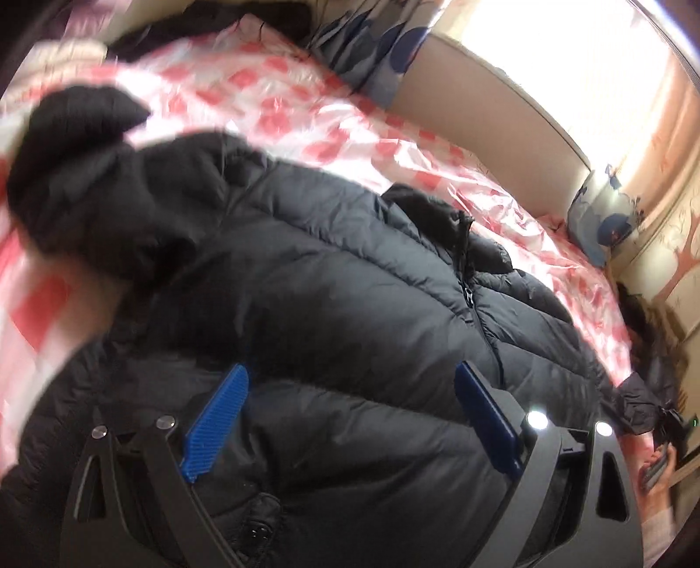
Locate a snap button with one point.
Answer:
(258, 530)

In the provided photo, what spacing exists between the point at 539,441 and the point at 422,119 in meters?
1.001

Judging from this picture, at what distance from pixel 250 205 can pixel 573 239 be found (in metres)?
1.274

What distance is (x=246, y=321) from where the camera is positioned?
125mm

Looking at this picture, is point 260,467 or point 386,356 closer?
point 260,467

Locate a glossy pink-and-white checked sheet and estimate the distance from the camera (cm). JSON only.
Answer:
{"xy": [280, 109], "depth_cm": 42.4}

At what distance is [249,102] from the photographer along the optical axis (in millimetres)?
406

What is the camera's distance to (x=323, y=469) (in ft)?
0.317

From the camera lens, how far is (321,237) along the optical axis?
0.614 feet

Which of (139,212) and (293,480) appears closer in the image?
(293,480)

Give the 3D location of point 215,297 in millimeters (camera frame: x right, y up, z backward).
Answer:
(-69, -2, -124)

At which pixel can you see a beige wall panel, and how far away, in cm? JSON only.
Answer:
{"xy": [473, 109], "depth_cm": 72.8}

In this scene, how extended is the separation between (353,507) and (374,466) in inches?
0.86

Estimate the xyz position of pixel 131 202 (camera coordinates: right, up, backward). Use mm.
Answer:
(-138, 57, -120)

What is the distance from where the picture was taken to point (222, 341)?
0.388 feet

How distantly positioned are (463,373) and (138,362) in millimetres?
149

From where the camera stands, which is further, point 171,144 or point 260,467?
point 171,144

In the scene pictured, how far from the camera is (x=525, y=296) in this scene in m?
0.320

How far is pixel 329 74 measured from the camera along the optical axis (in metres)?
0.616

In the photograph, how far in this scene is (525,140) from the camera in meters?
0.764
